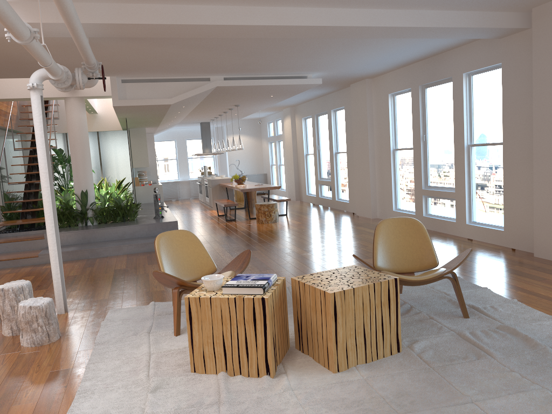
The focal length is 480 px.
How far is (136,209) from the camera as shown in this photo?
8818 millimetres

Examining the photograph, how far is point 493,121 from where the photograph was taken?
6.35 metres

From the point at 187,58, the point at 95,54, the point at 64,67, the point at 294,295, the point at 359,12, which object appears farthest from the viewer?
the point at 187,58

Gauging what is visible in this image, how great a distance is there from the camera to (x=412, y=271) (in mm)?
4154

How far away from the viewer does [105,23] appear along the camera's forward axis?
4223mm

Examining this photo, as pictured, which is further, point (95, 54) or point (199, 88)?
point (199, 88)

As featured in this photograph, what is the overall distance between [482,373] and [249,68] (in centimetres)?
562

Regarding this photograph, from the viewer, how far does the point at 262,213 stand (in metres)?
9.71

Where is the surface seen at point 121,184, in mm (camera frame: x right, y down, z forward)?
(-3562, -514, 10988)

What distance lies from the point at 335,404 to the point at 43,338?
96.8 inches

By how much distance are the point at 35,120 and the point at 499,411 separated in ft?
14.0

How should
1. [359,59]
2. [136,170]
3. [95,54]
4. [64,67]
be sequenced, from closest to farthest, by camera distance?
1. [64,67]
2. [95,54]
3. [359,59]
4. [136,170]

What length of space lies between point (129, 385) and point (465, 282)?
10.9 feet

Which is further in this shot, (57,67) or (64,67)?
(64,67)

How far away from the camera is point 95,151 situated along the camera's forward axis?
12.4 meters

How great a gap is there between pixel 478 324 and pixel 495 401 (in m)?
1.18

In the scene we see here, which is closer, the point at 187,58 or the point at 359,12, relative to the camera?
the point at 359,12

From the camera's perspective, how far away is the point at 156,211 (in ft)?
28.5

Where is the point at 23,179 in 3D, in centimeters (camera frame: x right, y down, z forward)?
(-586, -65, 1111)

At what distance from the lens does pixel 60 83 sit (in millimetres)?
4567

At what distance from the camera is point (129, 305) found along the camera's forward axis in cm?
469

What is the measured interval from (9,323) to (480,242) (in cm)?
565

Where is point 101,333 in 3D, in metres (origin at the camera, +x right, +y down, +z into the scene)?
(-1.44, 1.05, 3.95)
